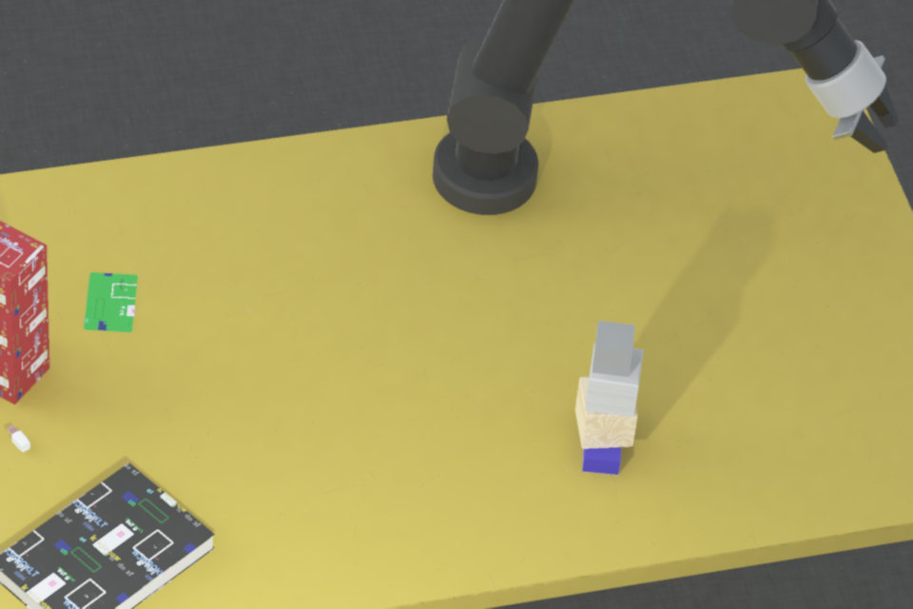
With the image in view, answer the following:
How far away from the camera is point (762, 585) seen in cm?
497.4

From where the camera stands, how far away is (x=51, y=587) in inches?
150.95

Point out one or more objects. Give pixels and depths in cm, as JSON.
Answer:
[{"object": "block", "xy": [613, 348], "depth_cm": 390.9}, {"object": "cube", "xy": [614, 389], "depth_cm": 393.8}]

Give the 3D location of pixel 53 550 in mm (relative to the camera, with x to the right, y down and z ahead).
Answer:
(-419, 256, 3866)

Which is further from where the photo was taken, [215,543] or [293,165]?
[293,165]

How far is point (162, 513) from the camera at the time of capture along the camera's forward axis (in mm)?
3909

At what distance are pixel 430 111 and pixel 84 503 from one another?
5.681ft

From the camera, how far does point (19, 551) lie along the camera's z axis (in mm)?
3863

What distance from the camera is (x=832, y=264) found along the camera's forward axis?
4.25 metres

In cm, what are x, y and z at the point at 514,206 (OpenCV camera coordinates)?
(6.7, -11.2, 426.0)

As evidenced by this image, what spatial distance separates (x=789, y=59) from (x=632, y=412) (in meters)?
1.79

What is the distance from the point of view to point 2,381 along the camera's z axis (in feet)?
13.15

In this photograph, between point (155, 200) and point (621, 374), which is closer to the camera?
point (621, 374)

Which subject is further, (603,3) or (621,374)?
(603,3)

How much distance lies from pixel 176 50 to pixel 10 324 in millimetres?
1703

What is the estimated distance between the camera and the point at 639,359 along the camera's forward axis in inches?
155.69

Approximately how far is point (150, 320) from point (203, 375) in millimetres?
100

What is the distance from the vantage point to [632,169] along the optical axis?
14.188 feet
